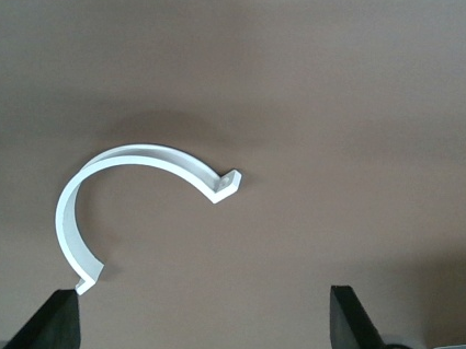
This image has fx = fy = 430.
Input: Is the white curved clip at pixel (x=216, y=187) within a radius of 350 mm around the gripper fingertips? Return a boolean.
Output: true
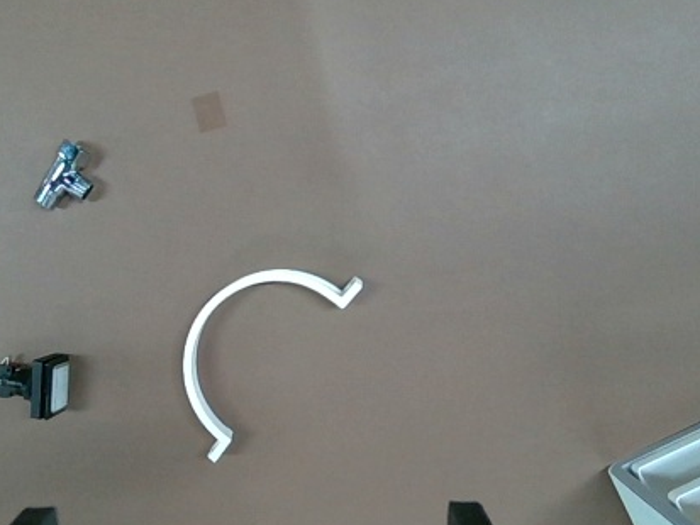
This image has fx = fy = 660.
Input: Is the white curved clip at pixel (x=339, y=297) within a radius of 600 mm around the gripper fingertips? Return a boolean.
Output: true
